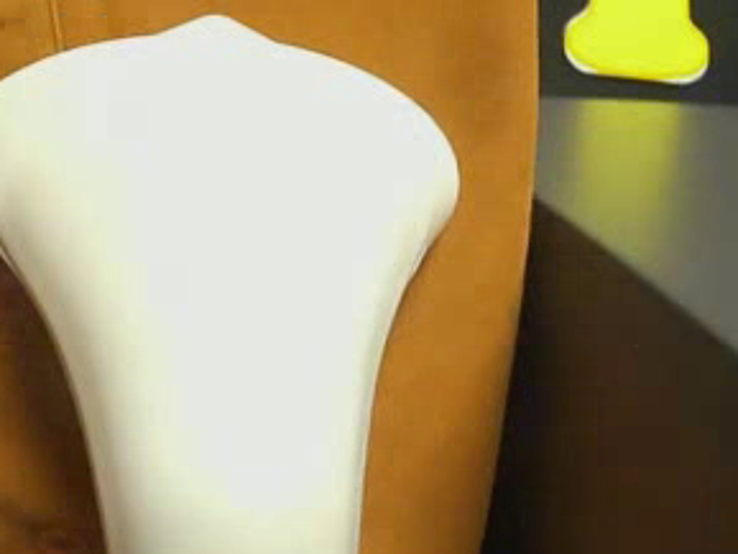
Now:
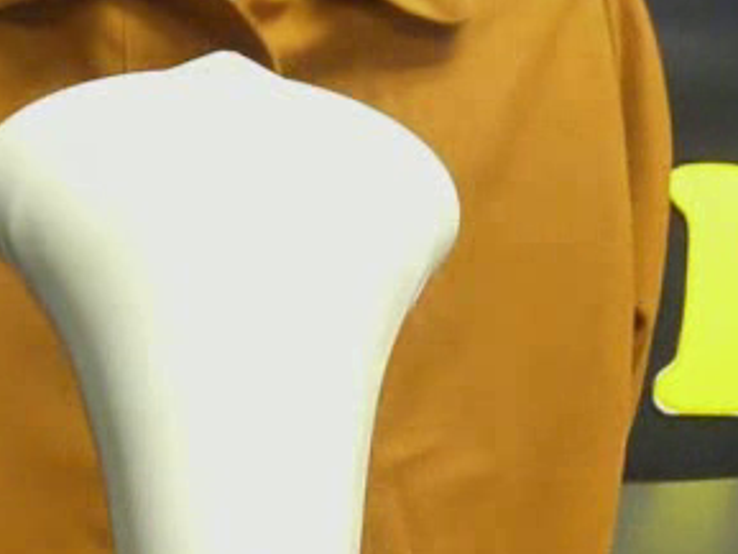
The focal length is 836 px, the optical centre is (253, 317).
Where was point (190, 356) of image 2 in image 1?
moved
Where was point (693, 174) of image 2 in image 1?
out of view
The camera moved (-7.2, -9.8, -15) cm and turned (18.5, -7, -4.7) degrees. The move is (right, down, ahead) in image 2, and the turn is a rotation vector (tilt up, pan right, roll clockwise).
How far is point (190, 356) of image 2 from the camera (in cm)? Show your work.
Match in image 1: it moved, so can't triangulate
Depth by eye ~ 11.6 cm
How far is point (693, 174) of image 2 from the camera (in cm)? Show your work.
Match in image 1: out of view, so can't triangulate
Depth by eye ~ 79.2 cm
